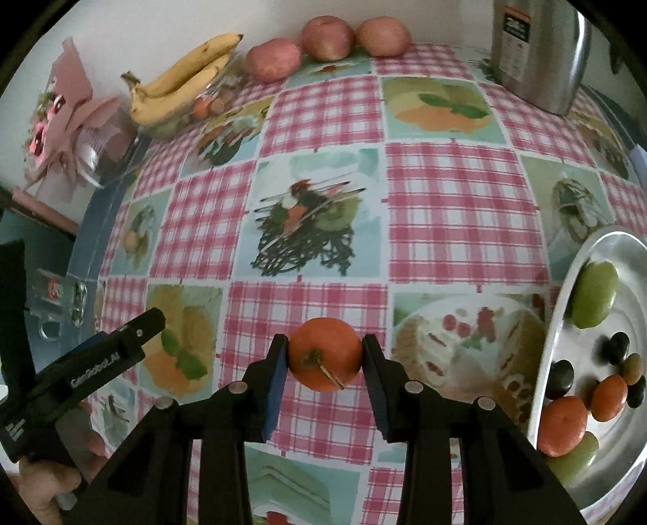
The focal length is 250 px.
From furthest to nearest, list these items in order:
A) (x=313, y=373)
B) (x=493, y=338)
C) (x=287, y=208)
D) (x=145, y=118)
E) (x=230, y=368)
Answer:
(x=145, y=118) > (x=287, y=208) > (x=230, y=368) > (x=493, y=338) > (x=313, y=373)

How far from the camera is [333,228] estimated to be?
0.589 feet

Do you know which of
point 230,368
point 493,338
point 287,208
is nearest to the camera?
point 493,338

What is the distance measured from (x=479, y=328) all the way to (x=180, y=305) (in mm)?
244

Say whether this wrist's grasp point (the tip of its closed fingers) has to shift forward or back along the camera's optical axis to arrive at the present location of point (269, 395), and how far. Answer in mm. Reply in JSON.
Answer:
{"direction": "back", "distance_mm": 52}

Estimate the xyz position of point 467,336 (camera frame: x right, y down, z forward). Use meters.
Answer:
(0.091, 0.037, 0.134)

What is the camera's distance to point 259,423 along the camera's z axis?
6.6cm

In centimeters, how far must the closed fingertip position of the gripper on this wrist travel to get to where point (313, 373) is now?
2.6

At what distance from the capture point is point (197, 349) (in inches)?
7.37

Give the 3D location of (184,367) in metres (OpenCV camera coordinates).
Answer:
(-0.124, 0.080, 0.187)

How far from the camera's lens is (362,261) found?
167 millimetres

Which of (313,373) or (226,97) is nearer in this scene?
(313,373)

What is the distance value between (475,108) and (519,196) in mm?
110

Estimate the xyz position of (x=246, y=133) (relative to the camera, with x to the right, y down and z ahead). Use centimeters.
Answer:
(-8.8, -16.8, 24.2)

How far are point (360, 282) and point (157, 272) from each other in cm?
21.6

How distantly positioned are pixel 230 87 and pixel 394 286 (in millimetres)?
349

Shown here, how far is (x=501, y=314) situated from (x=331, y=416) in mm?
130

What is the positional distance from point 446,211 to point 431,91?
0.156 meters

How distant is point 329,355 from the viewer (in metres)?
0.103

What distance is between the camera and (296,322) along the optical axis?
0.169 m

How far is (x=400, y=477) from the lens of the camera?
4.68 inches

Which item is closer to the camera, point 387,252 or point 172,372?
point 387,252

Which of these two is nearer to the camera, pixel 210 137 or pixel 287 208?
pixel 287 208

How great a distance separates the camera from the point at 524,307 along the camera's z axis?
0.125 m

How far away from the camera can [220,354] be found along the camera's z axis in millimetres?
180

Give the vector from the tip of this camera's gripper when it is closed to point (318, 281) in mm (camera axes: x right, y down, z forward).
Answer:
(-4, -34, 43)

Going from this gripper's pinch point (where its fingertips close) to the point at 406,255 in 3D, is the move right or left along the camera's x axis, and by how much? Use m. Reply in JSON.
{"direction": "right", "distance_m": 0.055}
